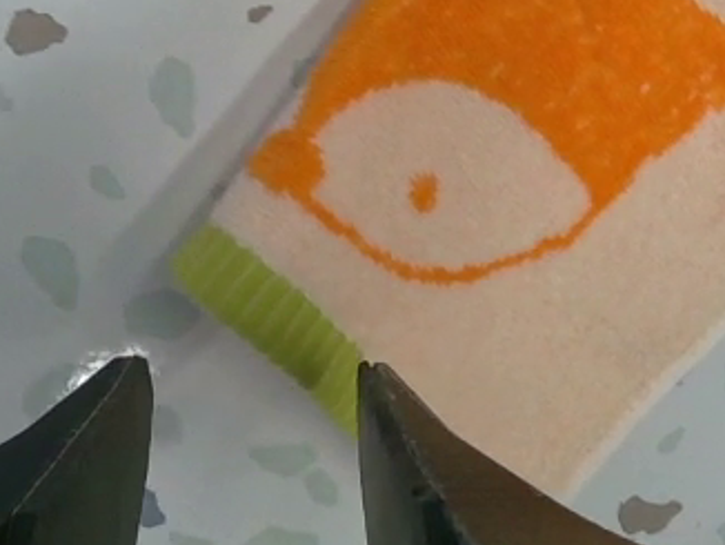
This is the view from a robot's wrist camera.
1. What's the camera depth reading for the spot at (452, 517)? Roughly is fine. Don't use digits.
three inches
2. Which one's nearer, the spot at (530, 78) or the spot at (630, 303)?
the spot at (530, 78)
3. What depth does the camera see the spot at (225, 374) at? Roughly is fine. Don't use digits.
eight inches
